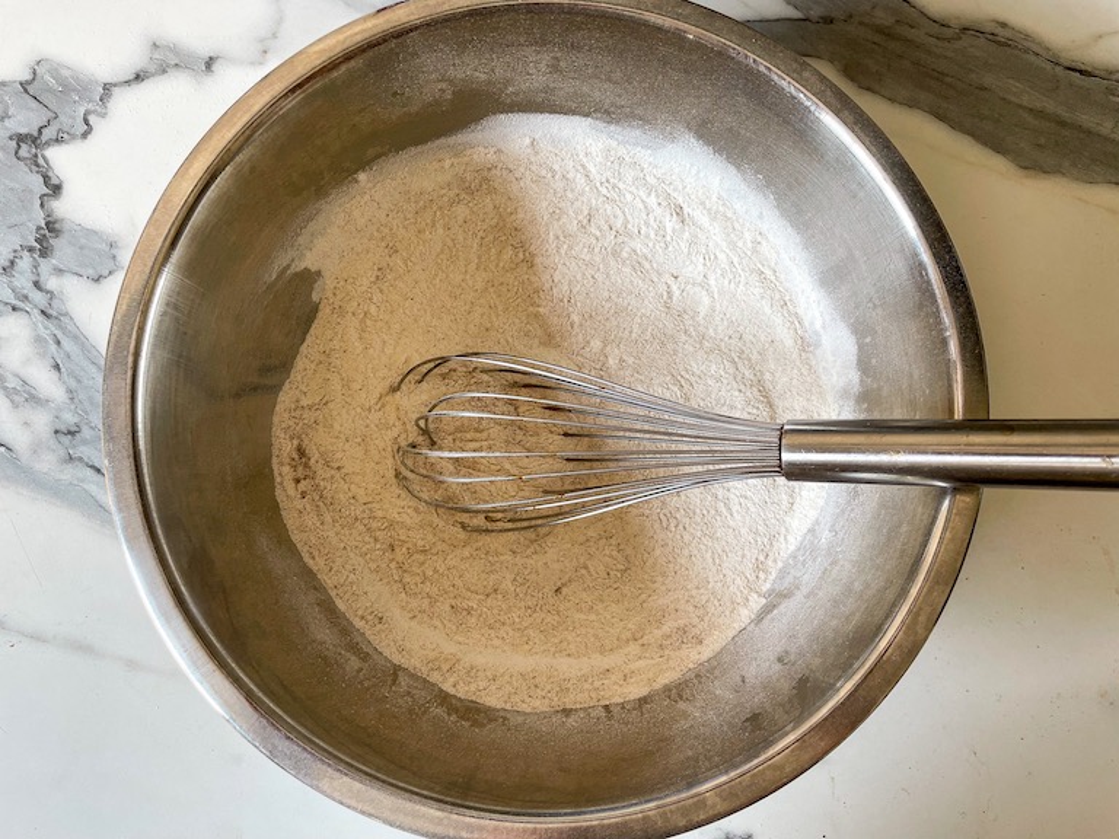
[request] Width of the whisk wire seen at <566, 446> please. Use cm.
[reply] Approx. 5.4 centimetres.
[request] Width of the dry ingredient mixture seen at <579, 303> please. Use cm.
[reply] Approx. 21.1 centimetres.
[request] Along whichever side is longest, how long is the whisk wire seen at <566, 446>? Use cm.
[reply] Approx. 13.6 centimetres.
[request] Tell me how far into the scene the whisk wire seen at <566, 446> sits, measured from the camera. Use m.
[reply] Approx. 0.450 metres.
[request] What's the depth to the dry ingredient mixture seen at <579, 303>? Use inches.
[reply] Approx. 17.8 inches.
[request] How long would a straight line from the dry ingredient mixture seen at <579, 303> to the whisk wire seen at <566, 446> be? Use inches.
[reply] Approx. 2.1 inches.
